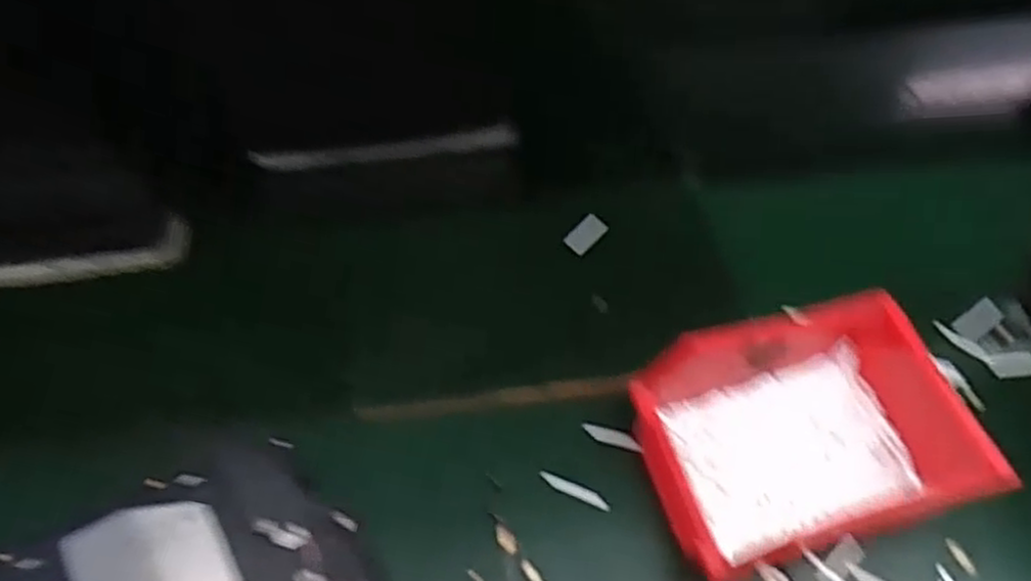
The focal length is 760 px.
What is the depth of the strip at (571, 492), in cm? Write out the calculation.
Opposite edges: (539, 475), (610, 507)
True size ≈ 4.1 cm
Size in the image = √((610 - 539)² + (507 - 475)²) = 78 px
Distance = focal length · true size / size in the image = 760 · 4.1 / 78 = 39.9 cm
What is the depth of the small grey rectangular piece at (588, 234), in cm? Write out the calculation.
Opposite edges: (570, 250), (601, 219)
True size ≈ 2.8 cm
Size in the image = √((601 - 570)² + (250 - 219)²) = 44 px
Distance = focal length · true size / size in the image = 760 · 2.8 / 44 = 48.4 cm
